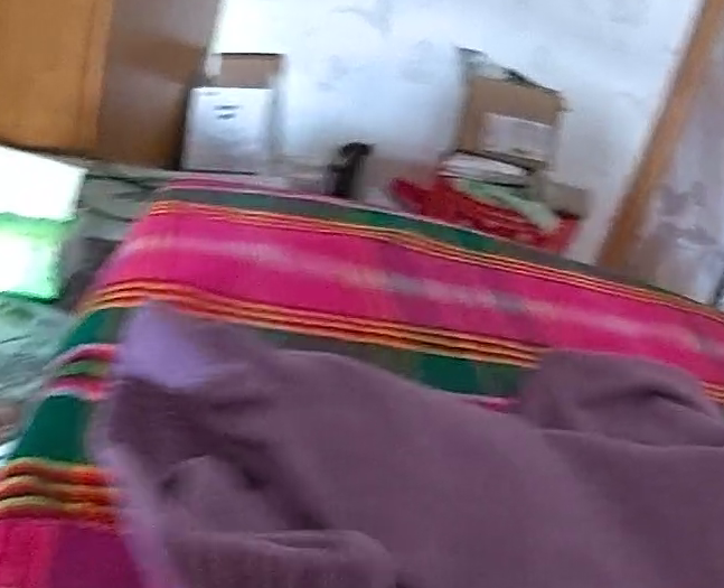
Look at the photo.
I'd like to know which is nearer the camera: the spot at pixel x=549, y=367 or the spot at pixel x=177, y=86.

the spot at pixel x=549, y=367

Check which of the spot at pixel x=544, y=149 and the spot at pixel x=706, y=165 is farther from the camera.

the spot at pixel x=706, y=165

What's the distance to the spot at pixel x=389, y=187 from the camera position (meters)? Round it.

1.5m

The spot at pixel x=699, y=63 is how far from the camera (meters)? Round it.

1.3m

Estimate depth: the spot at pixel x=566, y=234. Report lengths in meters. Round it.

1.3m

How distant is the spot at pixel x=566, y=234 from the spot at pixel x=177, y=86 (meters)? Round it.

0.8m

